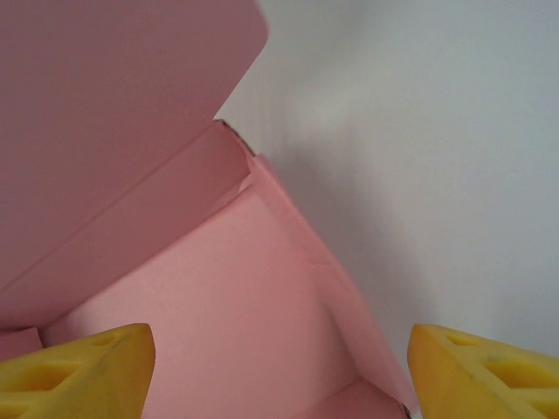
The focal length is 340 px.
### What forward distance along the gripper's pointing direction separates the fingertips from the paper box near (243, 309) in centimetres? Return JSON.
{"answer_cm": 5.5}

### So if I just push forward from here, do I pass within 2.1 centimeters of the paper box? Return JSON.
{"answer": false}

